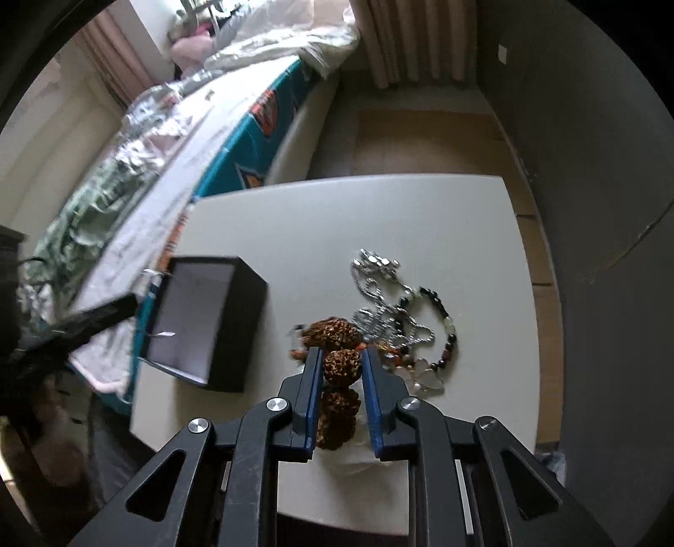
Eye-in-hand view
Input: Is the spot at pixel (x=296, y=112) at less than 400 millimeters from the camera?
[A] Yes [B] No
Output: B
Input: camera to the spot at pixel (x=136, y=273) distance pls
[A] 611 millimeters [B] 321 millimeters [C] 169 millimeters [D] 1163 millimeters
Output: B
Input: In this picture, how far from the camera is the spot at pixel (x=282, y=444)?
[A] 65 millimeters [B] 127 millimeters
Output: A
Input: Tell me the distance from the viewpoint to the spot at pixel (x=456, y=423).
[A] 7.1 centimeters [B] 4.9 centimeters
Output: A
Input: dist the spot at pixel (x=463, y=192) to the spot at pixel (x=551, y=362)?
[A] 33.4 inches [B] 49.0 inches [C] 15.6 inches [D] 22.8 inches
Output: D
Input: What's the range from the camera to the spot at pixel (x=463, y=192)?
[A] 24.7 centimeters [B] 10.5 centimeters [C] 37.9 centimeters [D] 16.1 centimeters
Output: A
